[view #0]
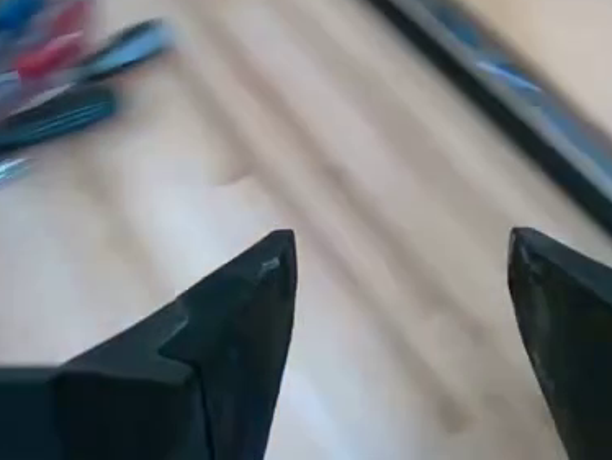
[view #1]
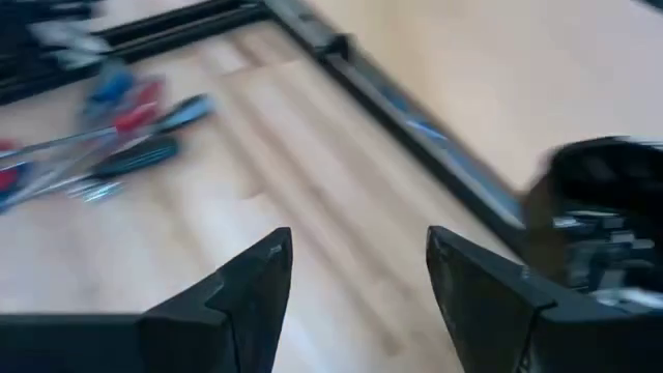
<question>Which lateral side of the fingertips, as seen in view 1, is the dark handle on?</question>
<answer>left</answer>
